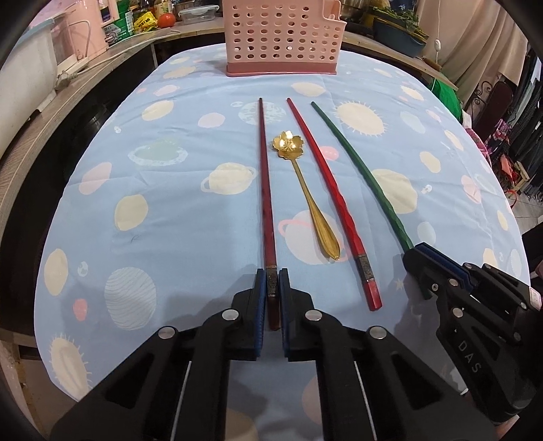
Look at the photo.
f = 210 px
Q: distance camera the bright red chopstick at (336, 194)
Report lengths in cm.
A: About 15.8 cm.
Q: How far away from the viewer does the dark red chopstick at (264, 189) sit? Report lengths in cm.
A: Roughly 15.9 cm from the viewpoint.
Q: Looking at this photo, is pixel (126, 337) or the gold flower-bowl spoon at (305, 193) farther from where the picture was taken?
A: My answer is the gold flower-bowl spoon at (305, 193).
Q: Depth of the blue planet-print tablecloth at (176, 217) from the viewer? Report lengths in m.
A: 0.145 m.
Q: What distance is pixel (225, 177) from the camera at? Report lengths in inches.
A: I'd say 6.5 in.
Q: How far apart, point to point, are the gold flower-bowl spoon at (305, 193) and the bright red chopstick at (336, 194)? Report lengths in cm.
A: Around 2.4 cm, point to point.
